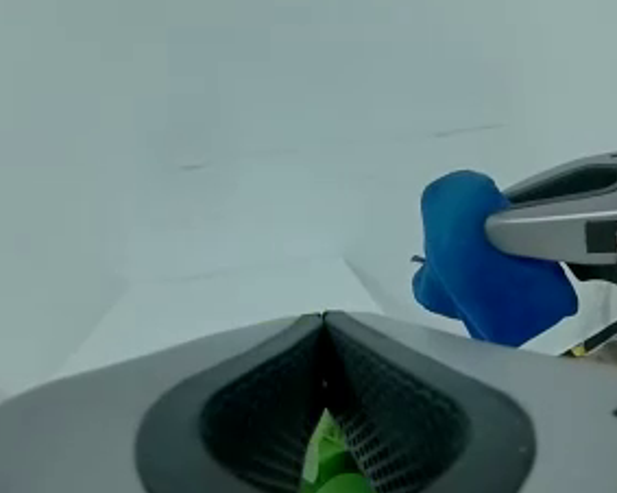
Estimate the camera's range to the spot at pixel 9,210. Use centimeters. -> Estimated at 85.4 centimeters.
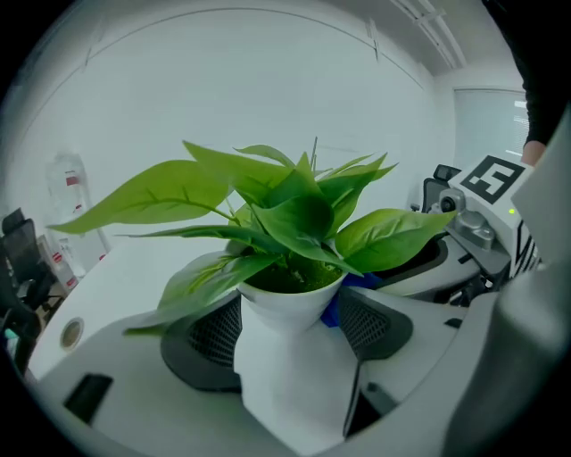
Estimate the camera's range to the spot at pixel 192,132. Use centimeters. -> Estimated at 59.8 centimeters.
